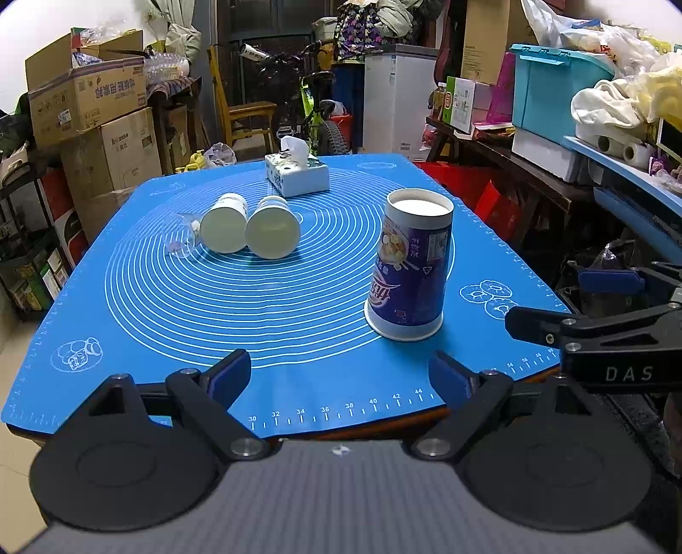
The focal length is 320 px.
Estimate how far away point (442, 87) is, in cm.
117.2
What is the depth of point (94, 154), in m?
0.784
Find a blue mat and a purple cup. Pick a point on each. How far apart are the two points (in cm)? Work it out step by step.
Blue mat: pixel (170, 315), depth ≈ 31.0 cm
Purple cup: pixel (410, 264), depth ≈ 24.9 cm
Difference across the image ≈ 24.7 cm
Depth difference = 31.0 − 24.9 = 6.1 cm
Distance = √(difference across the image² + depth difference²) = √(24.7² + 6.1²) = 25.4 cm
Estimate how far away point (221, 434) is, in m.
0.062
